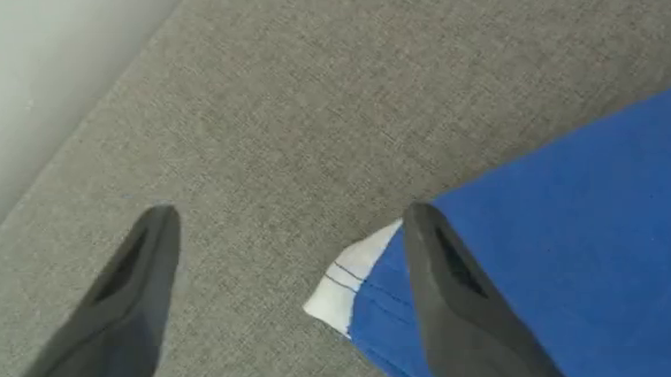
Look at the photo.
Let me check the distance from point (389, 39) to point (431, 97). Give it in cm.
=> 3.0 centimetres
Depth check: which is nearer the camera, point (257, 343) or point (16, 128)?
=> point (257, 343)
How much distance separates the camera from point (42, 10), in cm?
=> 31.1 centimetres
Point (42, 10) is how far from point (332, 230), in cm?
=> 22.8 centimetres
Depth estimate for point (431, 97), please. Give it in cm.
=> 21.3 centimetres
Work out how far point (602, 60) is from the camera's viewpoint. Give it in cm.
=> 19.9 centimetres
